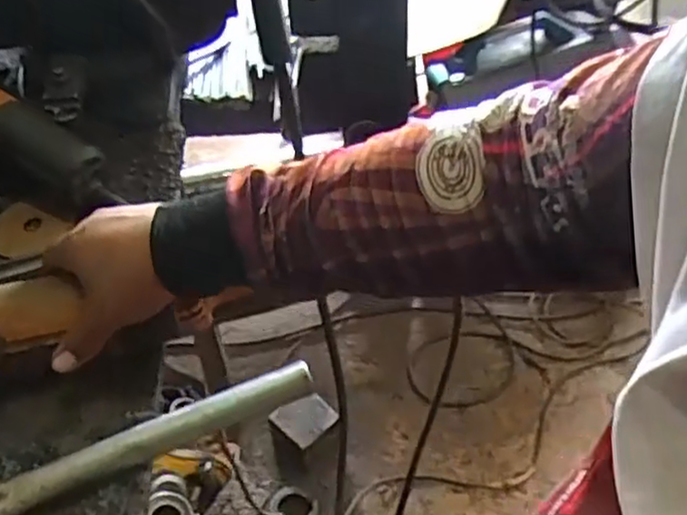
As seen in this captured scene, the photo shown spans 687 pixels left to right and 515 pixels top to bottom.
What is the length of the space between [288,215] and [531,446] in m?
1.186

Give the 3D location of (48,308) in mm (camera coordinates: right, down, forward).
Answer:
(-203, 35, 491)

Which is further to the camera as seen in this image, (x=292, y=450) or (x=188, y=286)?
(x=292, y=450)

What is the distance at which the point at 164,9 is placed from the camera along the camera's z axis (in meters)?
0.691

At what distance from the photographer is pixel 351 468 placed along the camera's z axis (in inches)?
54.54

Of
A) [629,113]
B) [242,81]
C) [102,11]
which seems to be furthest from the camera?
[242,81]

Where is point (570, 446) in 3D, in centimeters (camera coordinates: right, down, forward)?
(44.5, 37.1, 145.9)

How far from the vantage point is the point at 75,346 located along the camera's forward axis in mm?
474

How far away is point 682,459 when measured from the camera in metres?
0.235

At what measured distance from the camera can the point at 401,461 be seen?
1.420 metres

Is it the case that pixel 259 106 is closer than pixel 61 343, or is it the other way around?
pixel 61 343

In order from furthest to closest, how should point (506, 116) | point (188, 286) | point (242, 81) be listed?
point (242, 81) > point (188, 286) > point (506, 116)

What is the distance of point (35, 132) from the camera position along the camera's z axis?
61.3cm

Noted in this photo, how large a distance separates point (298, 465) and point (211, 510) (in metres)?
0.217

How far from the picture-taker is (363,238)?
0.394m

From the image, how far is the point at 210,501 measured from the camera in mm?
1181

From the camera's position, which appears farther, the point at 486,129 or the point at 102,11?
the point at 102,11

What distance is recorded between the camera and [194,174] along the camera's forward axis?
1872 millimetres

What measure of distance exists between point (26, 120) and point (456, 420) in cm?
107.3

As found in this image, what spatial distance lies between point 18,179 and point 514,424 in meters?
1.126

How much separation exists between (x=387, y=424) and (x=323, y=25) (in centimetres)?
81.6

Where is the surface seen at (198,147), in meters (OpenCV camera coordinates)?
(-0.421, -0.320, 2.066)

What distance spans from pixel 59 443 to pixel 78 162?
231mm
